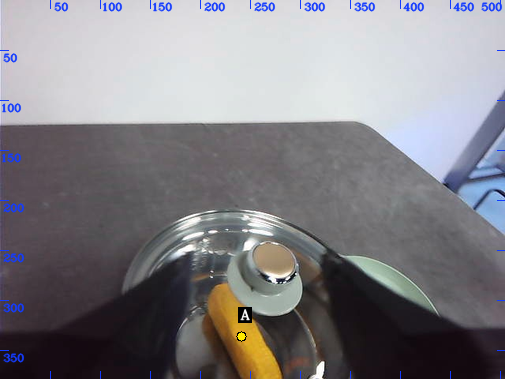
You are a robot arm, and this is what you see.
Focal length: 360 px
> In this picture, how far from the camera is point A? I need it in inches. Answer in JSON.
{"estimate_in": 12.9}
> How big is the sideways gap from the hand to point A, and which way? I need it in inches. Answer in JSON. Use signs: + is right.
{"right_in": -0.6}
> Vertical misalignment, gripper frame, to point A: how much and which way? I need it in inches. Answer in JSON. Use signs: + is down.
{"down_in": 6.6}
